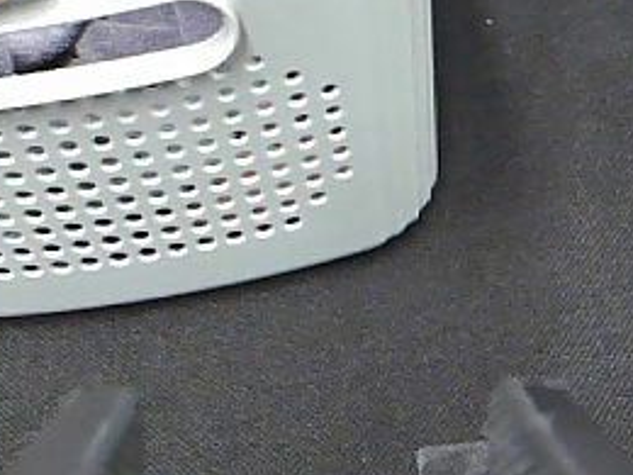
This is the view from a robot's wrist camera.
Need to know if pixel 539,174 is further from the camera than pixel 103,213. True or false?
True
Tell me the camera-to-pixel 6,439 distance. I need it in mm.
416 mm
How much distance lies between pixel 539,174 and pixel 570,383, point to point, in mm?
90 mm
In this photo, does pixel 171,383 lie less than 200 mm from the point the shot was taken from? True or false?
False
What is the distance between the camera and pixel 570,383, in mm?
402 mm
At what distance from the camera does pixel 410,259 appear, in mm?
440 mm
